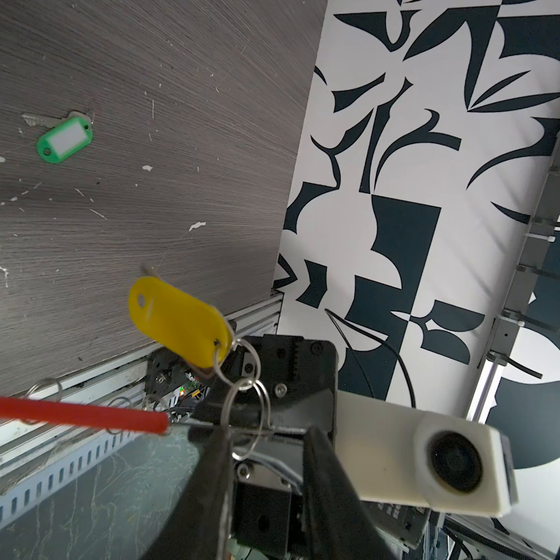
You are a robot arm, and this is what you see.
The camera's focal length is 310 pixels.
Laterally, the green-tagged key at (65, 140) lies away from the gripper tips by 16.6 centimetres left.
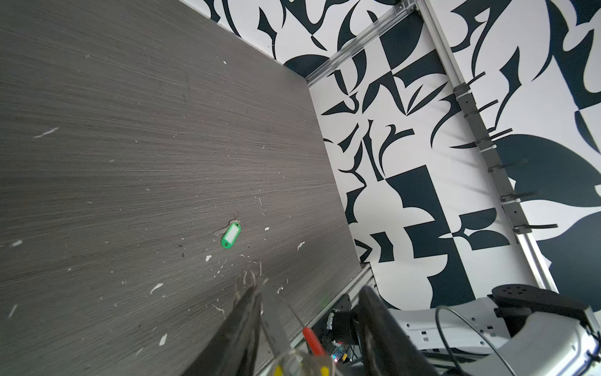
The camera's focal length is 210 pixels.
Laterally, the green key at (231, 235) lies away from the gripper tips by 13.6 centimetres left.
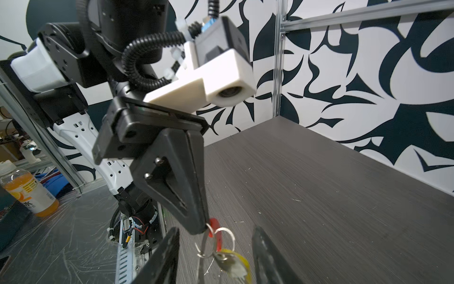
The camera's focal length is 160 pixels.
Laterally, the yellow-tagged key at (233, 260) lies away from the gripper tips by 1.3 centimetres right.
